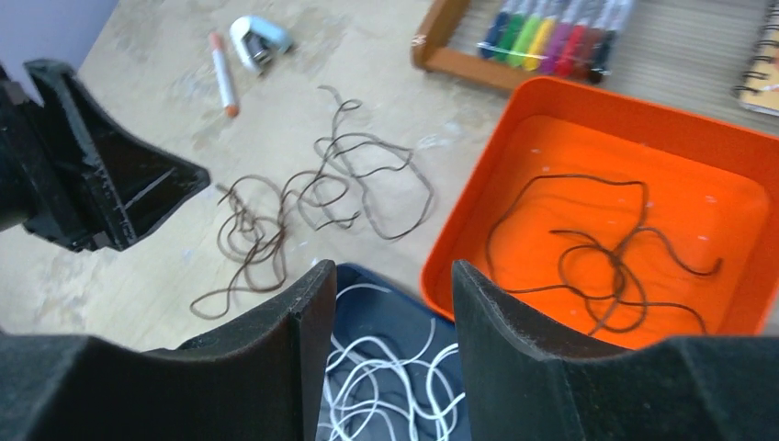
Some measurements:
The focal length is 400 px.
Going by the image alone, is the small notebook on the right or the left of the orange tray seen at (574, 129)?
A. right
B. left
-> A
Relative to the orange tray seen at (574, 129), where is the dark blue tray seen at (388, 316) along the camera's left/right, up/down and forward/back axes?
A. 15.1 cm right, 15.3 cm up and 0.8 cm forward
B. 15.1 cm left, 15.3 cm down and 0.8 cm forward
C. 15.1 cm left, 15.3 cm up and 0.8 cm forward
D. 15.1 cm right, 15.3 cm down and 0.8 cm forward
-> B
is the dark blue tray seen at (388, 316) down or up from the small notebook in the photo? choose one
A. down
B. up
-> A
